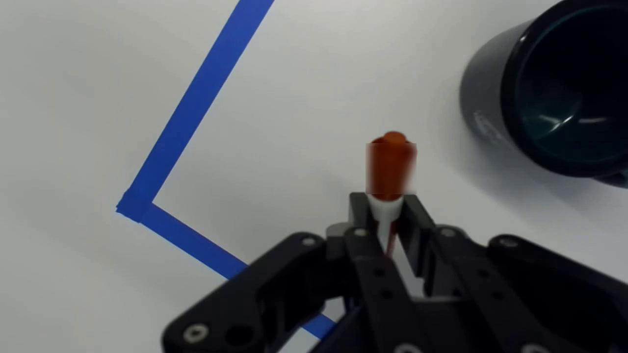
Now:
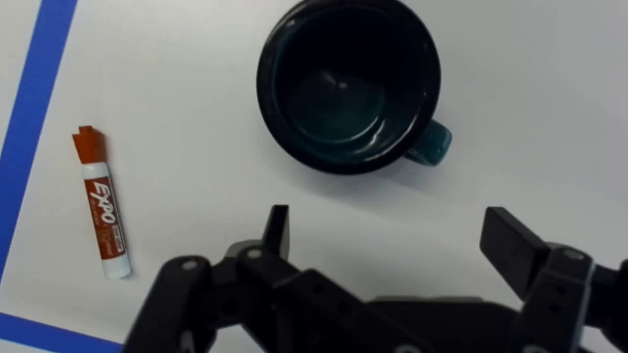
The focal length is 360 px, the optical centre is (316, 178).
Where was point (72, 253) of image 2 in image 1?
[233, 174]
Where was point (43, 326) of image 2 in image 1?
[189, 230]
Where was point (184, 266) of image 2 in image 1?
on the gripper
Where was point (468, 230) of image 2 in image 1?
[609, 260]
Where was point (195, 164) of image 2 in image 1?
[368, 124]
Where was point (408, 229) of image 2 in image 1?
[549, 242]
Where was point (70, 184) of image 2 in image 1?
[251, 112]
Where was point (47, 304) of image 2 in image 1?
[198, 212]
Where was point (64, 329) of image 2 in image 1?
[205, 238]
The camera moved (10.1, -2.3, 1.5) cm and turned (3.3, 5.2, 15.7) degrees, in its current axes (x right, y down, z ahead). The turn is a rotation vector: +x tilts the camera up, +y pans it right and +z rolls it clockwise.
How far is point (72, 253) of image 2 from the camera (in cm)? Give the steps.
Match in image 1: (233, 174)
Lens distortion: small
Without the rotation = (233, 174) rotated by (-3.3, -5.2, -15.7) degrees = (203, 222)
Parallax in x = 203 - 72 = 131 px
Pixels from centre = 203 - 316 = -113 px
Depth = (focal length · move right - pixels from centre · move ahead) / parallax = (360 · 10.1 - (-113) · 1.5) / 131 = (3636 - (-169.5)) / 131 = 3805.5 / 131 = 29.0 cm
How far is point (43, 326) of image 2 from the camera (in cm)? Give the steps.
Match in image 1: (189, 230)
Lens distortion: small
Without the rotation = (189, 230) rotated by (-3.3, -5.2, -15.7) degrees = (172, 292)
Parallax in x = 172 - 43 = 129 px
Pixels from centre = 172 - 316 = -144 px
Depth = (focal length · move right - pixels from centre · move ahead) / parallax = (360 · 10.1 - (-144) · 1.5) / 129 = (3636 - (-216)) / 129 = 3852 / 129 = 29.9 cm
